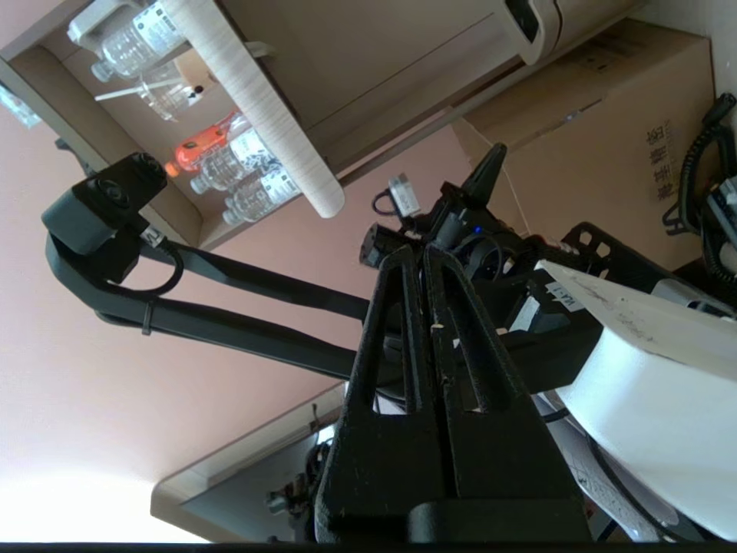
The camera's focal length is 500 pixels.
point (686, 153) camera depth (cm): 105.4
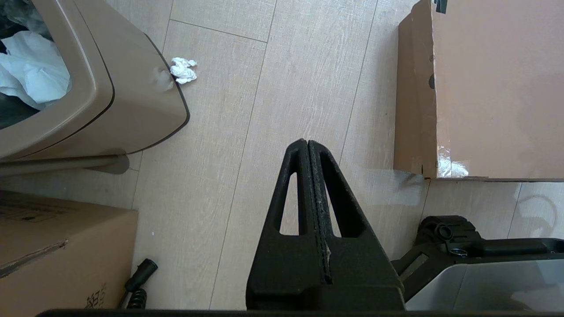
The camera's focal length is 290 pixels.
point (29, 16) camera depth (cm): 42.6
